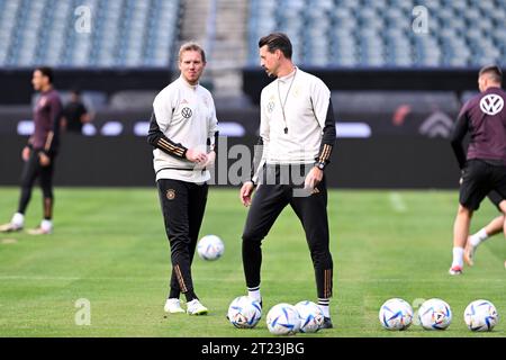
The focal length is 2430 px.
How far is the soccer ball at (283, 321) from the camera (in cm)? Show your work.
Edges: (266, 318), (300, 319)
True size: about 26.9 cm
Apparent size = sqrt((300 - 266)^2 + (319 - 318)^2) = 34 px
Depth = focal length * true size / apparent size = 2430 * 26.9 / 34 = 1922.6 cm
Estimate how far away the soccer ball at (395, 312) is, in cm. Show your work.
Edges: (378, 314), (413, 314)
True size: about 28.3 cm
Apparent size = 413 - 378 = 35 px
Depth = focal length * true size / apparent size = 2430 * 28.3 / 35 = 1964.8 cm
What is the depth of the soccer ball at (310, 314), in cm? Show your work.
Edges: (307, 300), (307, 332)
True size: about 25.9 cm
Apparent size = 332 - 300 = 32 px
Depth = focal length * true size / apparent size = 2430 * 25.9 / 32 = 1966.8 cm
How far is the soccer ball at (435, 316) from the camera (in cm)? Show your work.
Edges: (417, 314), (452, 314)
True size: about 28.0 cm
Apparent size = 452 - 417 = 35 px
Depth = focal length * true size / apparent size = 2430 * 28.0 / 35 = 1944.0 cm
